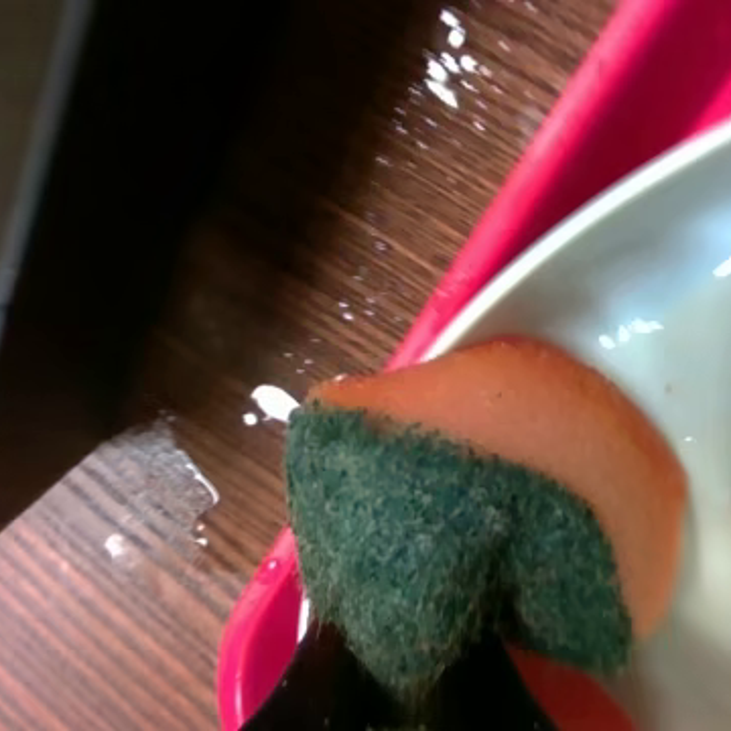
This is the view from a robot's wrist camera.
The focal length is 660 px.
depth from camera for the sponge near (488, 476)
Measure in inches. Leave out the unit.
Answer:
2.9
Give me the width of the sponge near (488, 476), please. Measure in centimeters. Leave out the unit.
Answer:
3.5
